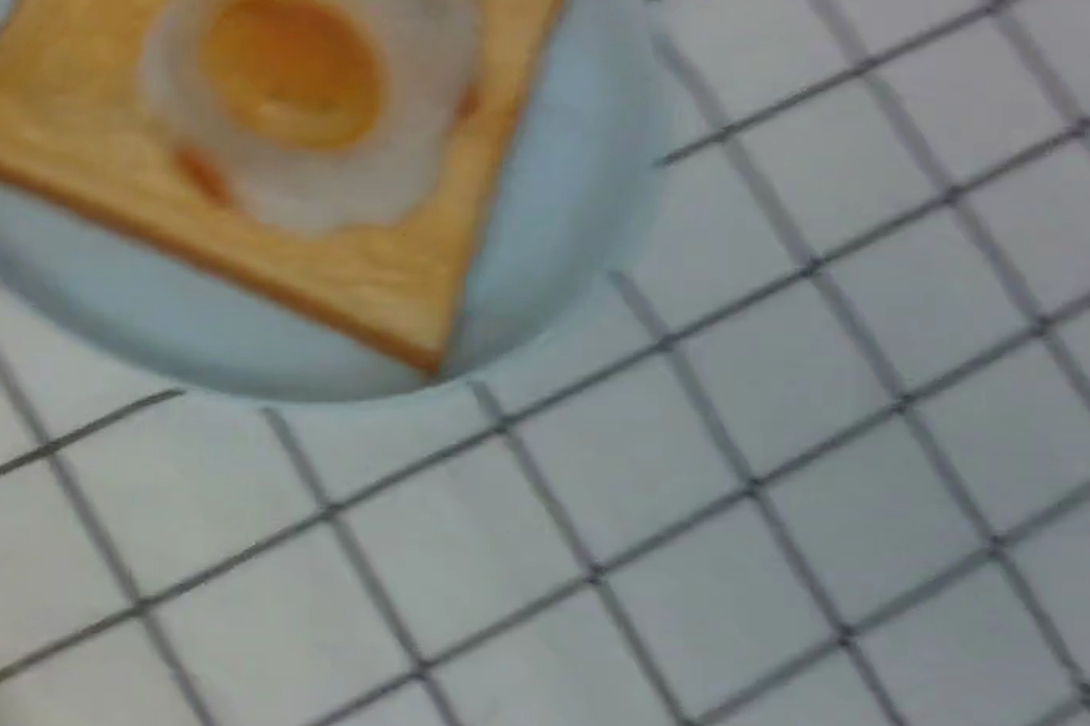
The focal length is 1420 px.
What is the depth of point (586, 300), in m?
0.336
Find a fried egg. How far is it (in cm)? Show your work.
Location: (312, 44)
Edges: (140, 93), (471, 93)
Apparent size = 471 - 140 = 331 px
Real size ≈ 7.5 cm
Depth = focal length * real size / apparent size = 1420 * 7.5 / 331 = 32.2 cm
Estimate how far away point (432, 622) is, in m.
0.321
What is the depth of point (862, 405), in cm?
35.8
